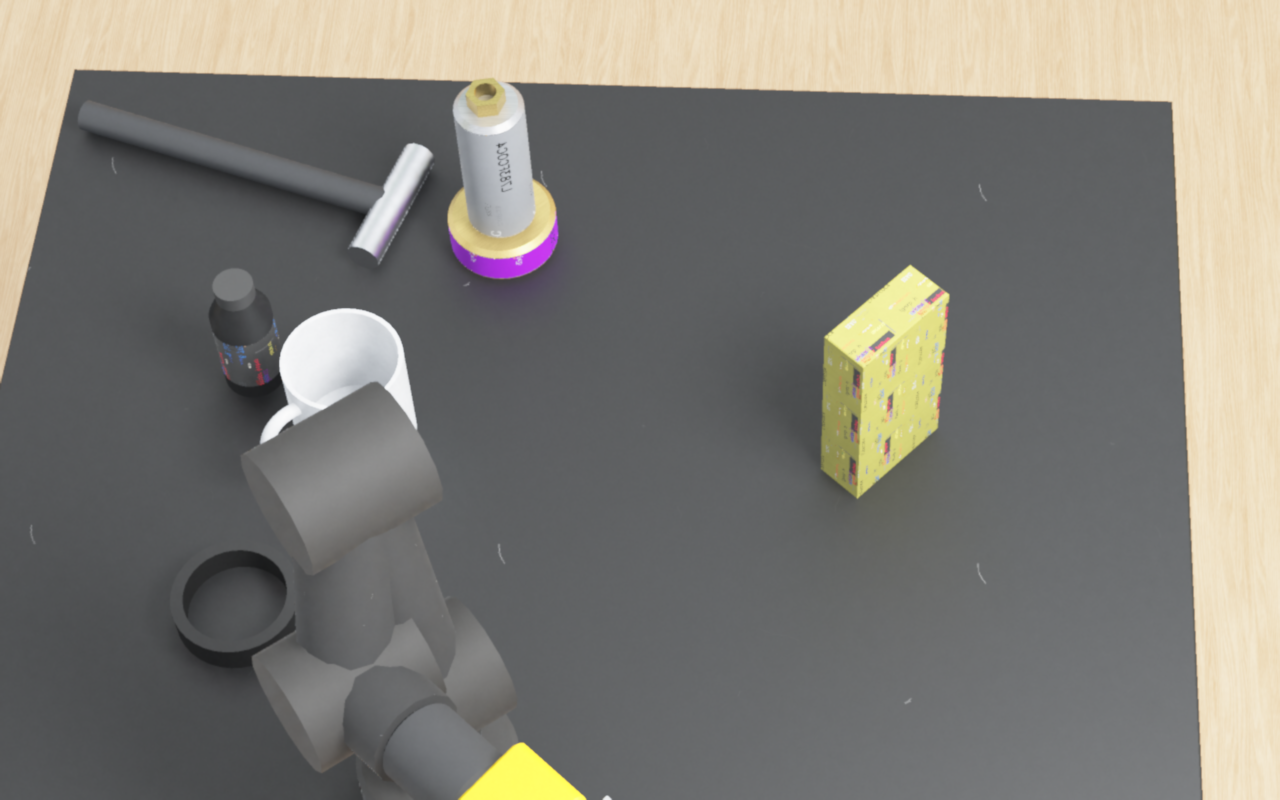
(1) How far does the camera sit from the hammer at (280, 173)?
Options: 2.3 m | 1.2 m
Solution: 2.3 m
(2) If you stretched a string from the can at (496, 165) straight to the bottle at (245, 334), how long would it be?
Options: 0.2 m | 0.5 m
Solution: 0.2 m
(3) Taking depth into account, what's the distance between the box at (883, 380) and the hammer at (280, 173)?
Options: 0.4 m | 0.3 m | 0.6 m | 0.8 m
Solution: 0.6 m
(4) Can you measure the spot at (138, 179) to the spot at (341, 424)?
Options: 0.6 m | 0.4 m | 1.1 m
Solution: 0.6 m
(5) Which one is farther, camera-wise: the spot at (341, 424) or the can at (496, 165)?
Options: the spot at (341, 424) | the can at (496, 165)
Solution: the can at (496, 165)
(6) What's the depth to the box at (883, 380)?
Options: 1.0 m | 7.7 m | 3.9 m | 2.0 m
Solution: 2.0 m
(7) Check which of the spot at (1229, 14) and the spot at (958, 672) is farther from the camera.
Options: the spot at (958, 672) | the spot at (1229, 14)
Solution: the spot at (1229, 14)
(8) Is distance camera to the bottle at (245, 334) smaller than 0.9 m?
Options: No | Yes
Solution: No
